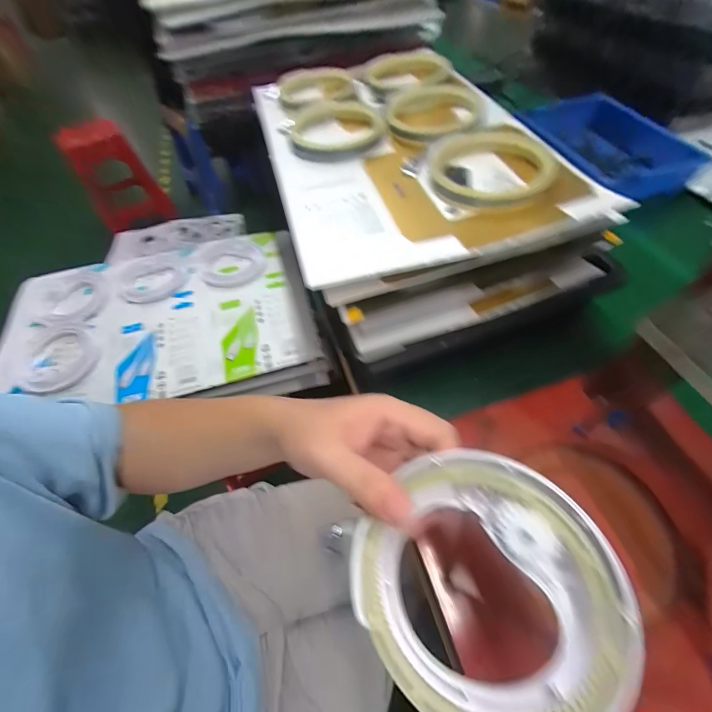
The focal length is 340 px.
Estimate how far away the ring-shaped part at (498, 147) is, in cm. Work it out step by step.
Edge pixels: (428, 174), (559, 164)
Real size: about 14.2 cm
Apparent size = sqrt((559 - 428)^2 + (174 - 164)^2) = 131 px
Depth = focal length * real size / apparent size = 340 * 14.2 / 131 = 36.9 cm
